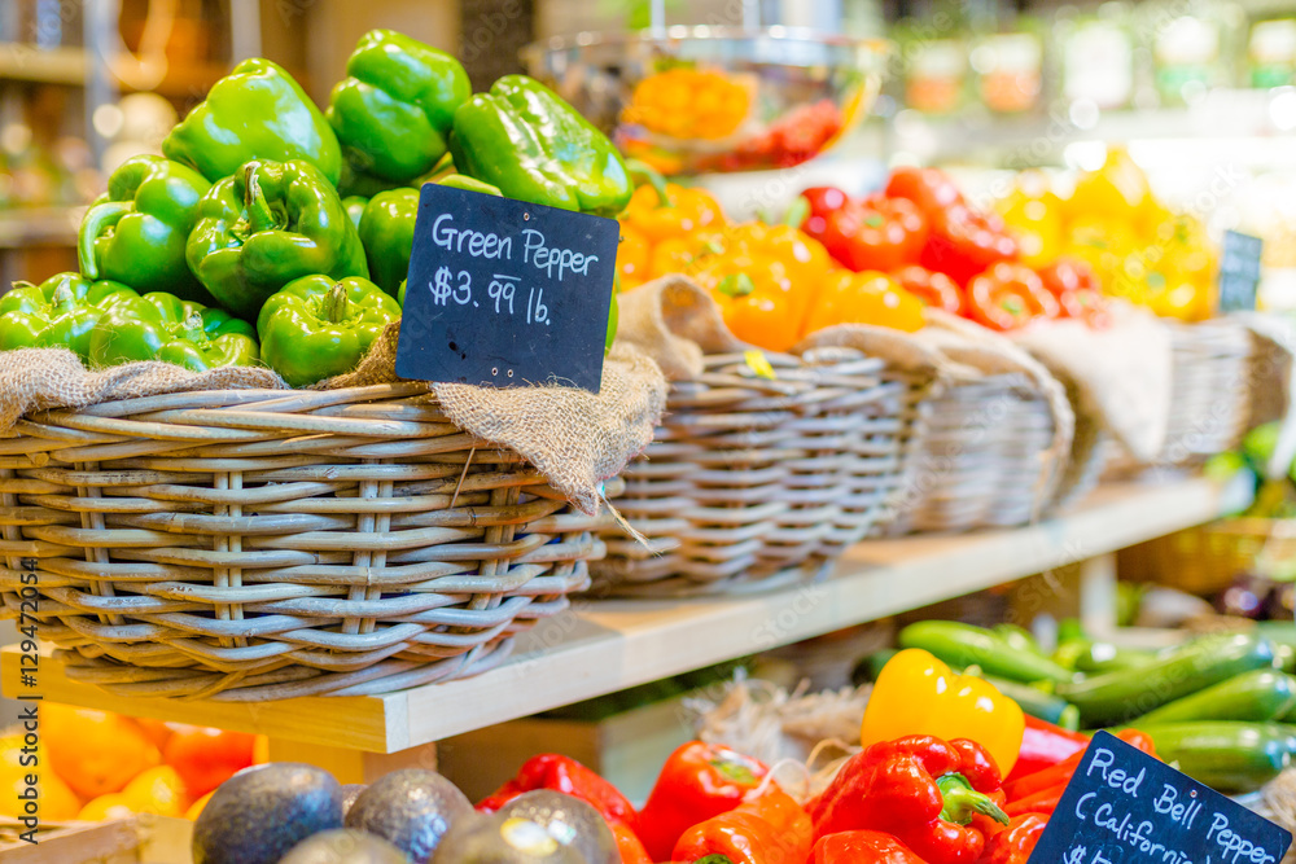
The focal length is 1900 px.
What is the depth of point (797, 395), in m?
1.286
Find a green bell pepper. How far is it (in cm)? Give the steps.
Pixel: (271, 233)
Edge pixels: (188, 258), (346, 213)
Apparent size = sqrt((346 - 188)**2 + (258 - 213)**2) = 164 px
Real size ~ 9.6 cm
Distance from the camera = focal length * real size / apparent size = 1900 * 9.6 / 164 = 111.2 cm
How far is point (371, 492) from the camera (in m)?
1.029
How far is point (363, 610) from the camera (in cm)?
103.6
